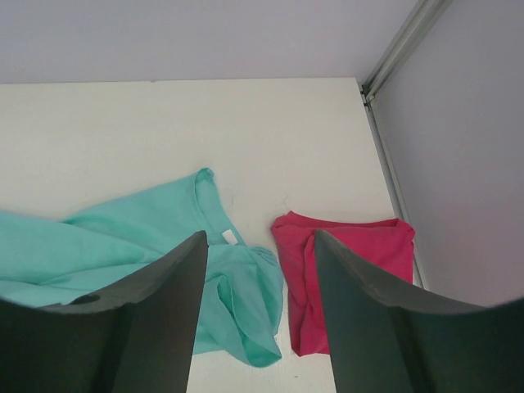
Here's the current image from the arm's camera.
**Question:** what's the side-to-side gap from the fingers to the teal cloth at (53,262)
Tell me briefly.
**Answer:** 11.7in to the left, roughly.

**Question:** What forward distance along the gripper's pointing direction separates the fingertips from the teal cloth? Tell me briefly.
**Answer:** Approx. 5.4in.

